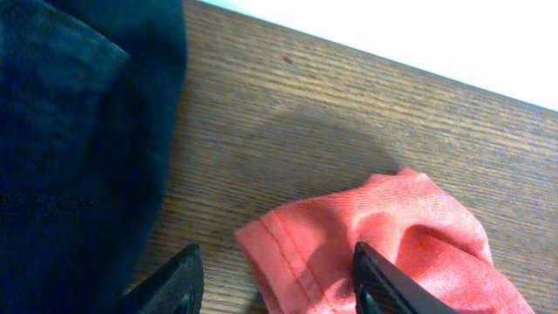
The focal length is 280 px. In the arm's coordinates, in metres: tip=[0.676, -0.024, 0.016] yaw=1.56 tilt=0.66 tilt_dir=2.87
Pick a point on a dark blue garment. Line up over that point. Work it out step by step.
Dark blue garment: pixel (93, 51)
Spot straight below the gripper: (275, 257)
Gap right in the image ~ -0.052 m
Gap up in the image ~ 0.052 m
Image right, in the arm's axes = (cos(yaw), sin(yaw)) = (cos(1.56), sin(1.56)) = (0.011, 1.000)
Image up, in the arm's axes = (-sin(yaw), cos(yaw)) = (-1.000, 0.011)
Move = gap right * image right + gap up * image up = -0.052 * (0.011, 1.000) + 0.052 * (-1.000, 0.011) = (-0.053, -0.051) m
New position = tip + move = (0.676, -0.024) + (-0.053, -0.051) = (0.623, -0.075) m
Length of the move = sqrt((-0.053)**2 + (-0.051)**2) = 0.074 m
Already lined up (within 0.02 m)? 0.074 >= 0.02, so no
